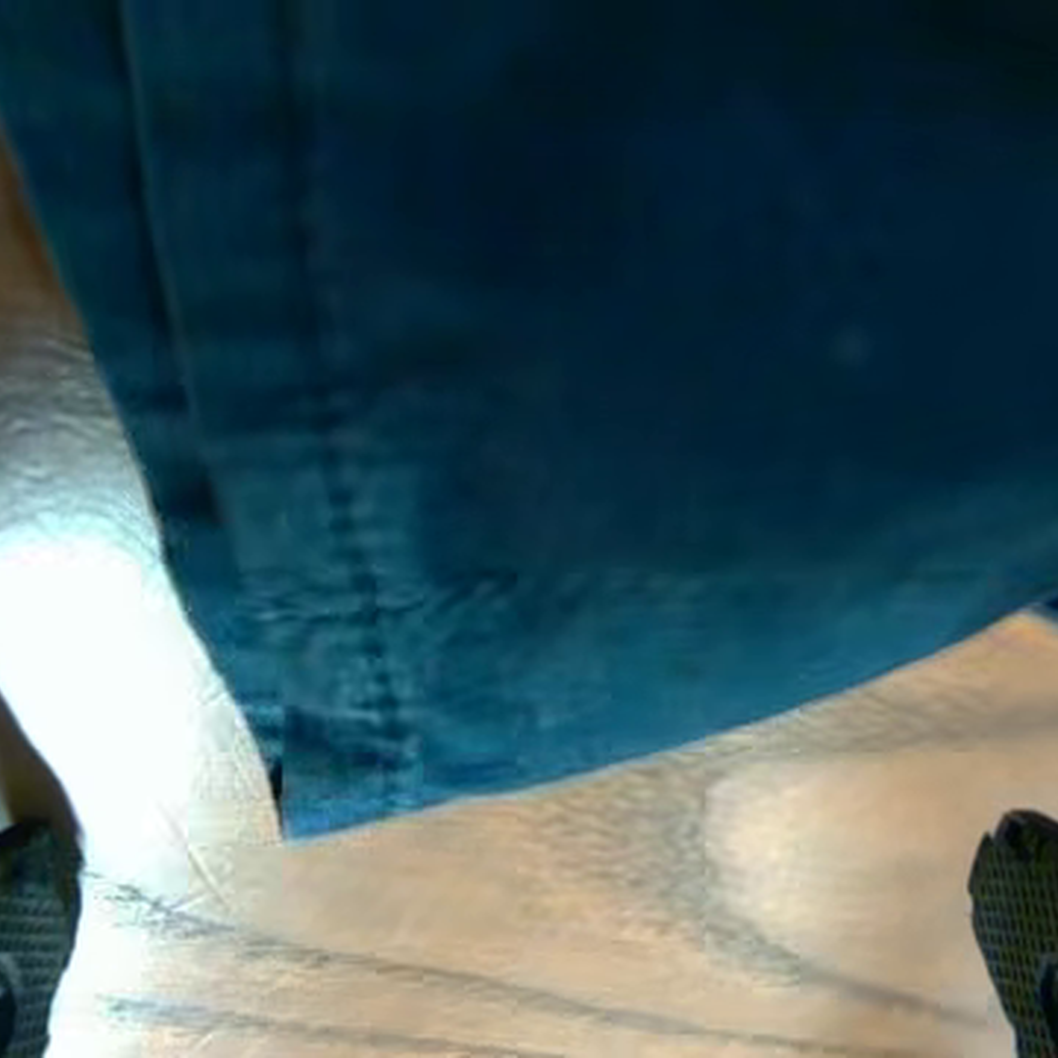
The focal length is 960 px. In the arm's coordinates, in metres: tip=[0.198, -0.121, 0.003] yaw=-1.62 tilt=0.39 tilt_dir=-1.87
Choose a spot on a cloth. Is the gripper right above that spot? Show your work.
Cloth: at (697, 342)
Going straight down, the gripper lands at: (466, 765)
Offset right in the picture ≈ 0.026 m
Offset up in the picture ≈ 0.045 m
Picture right, in the arm's axes = (cos(yaw), sin(yaw)) = (cos(-1.62), sin(-1.62)) = (-0.049, -0.999)
Picture up, in the arm's axes = (-sin(yaw), cos(yaw)) = (0.999, -0.049)
Move = offset right × picture right + offset up × picture up = 0.026 × (-0.049, -0.999) + 0.045 × (0.999, -0.049) = (0.044, -0.028) m
New position = tip + move = (0.198, -0.121) + (0.044, -0.028) = (0.242, -0.149) m
Distance to move = √(0.044² + (-0.028)²) = 0.052 m
Lined up (within 0.02 m)? 0.052 ≥ 0.02, so no
